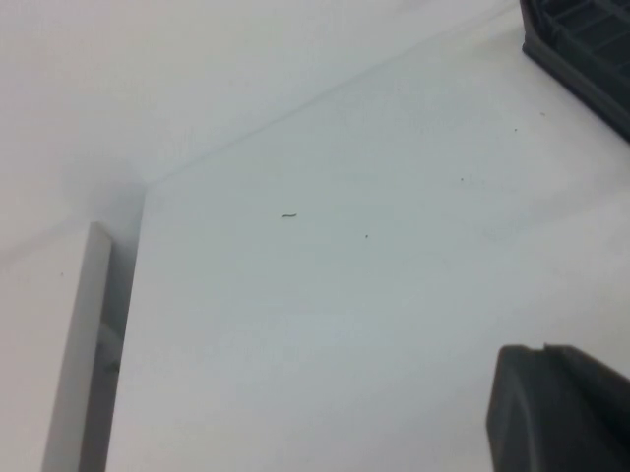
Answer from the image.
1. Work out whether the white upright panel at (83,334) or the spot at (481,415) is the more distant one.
The white upright panel at (83,334).
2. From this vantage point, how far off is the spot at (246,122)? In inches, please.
22.6 inches.
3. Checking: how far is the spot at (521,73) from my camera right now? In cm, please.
46.2 centimetres.
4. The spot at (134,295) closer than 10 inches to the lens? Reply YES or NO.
NO.
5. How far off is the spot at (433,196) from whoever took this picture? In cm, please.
40.4 centimetres.
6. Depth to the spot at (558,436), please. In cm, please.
7.8 centimetres.
